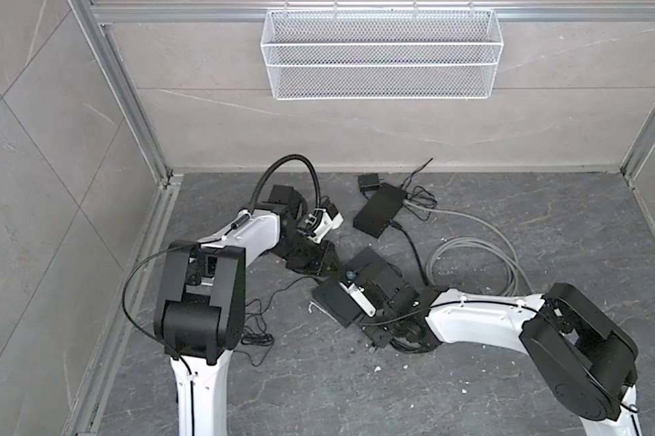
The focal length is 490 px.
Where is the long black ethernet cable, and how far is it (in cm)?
(392, 221), 111.6 cm
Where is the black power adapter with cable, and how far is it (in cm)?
(368, 182), 121.8 cm
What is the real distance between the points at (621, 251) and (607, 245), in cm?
3.1
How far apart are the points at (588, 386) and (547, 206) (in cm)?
71.1
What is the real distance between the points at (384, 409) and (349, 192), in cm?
52.5
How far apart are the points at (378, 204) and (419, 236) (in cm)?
12.4
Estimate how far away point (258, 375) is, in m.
0.903
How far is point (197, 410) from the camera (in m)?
0.611
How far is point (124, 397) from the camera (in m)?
0.877
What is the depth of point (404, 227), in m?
1.119
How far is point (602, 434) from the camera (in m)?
0.579
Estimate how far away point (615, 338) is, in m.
0.550
